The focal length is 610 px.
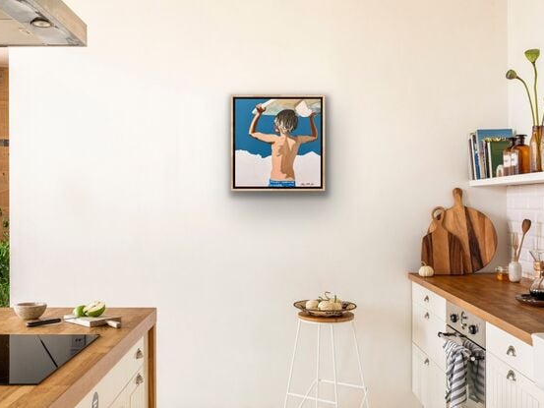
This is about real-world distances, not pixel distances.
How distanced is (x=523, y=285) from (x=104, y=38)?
303cm

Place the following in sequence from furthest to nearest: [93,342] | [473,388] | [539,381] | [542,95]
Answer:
[542,95], [473,388], [93,342], [539,381]

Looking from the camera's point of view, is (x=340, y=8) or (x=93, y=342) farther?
(x=340, y=8)

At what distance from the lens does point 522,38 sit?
12.4ft

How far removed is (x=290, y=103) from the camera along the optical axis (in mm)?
3981

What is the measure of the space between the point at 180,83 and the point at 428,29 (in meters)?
1.67

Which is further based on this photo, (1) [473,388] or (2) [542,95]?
(2) [542,95]

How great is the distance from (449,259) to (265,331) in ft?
4.18

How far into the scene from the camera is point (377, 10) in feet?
13.3

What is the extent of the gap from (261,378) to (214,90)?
1.90 metres

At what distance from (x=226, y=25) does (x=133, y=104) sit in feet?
2.65

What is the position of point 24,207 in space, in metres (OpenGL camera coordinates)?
(-1.62, -0.03, -4.04)

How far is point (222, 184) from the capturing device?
4.03 m

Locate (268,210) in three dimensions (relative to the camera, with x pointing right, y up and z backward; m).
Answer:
(-0.03, -0.05, -4.03)

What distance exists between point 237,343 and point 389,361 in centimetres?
100

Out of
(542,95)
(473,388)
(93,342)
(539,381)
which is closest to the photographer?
(539,381)

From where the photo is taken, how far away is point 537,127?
10.4 feet

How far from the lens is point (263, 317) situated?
13.2 ft

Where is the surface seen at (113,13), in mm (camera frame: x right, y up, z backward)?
(-1047, 1262, -4073)

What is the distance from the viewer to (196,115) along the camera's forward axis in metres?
4.04

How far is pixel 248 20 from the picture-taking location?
4049 millimetres

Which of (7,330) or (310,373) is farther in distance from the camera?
(310,373)

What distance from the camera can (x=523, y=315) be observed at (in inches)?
98.3
